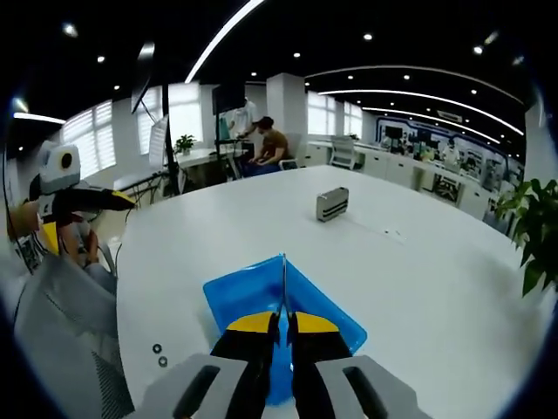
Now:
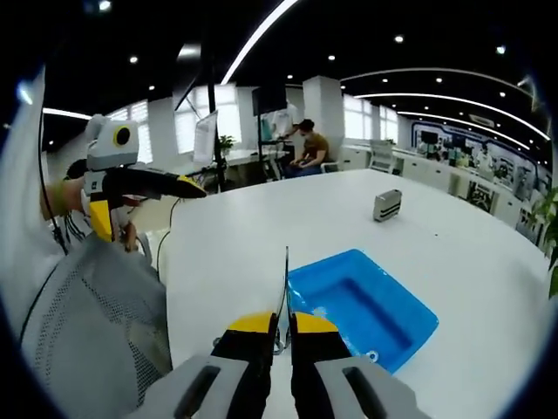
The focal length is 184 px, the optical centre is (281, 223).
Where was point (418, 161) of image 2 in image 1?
[380, 155]
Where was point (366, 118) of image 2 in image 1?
[330, 114]
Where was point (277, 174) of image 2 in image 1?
[236, 172]
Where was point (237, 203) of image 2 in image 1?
[187, 208]
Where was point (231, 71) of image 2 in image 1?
[195, 69]
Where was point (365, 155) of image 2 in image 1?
[326, 151]
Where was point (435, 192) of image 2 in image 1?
[392, 186]
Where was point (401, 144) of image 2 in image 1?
[365, 139]
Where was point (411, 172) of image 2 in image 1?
[373, 166]
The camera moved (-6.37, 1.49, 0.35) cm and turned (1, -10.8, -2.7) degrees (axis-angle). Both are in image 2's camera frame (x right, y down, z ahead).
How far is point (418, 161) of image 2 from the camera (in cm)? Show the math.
In image 1: (380, 155)
Lens distortion: too large to triangulate
Estimated depth ≈ 193.0 cm
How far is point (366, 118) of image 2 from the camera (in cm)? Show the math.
In image 1: (330, 114)
Lens distortion: too large to triangulate
Estimated depth ≈ 477.9 cm
